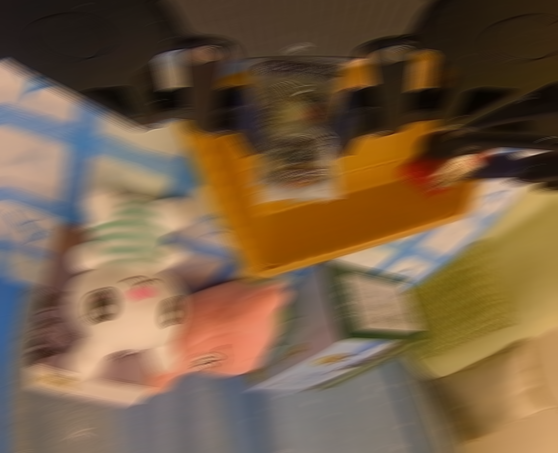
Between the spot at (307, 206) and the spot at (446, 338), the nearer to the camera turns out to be the spot at (307, 206).
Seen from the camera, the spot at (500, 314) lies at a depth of 986 mm.
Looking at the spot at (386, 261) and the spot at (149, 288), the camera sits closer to the spot at (149, 288).
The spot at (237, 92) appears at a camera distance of 94 mm.
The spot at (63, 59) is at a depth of 51 mm.
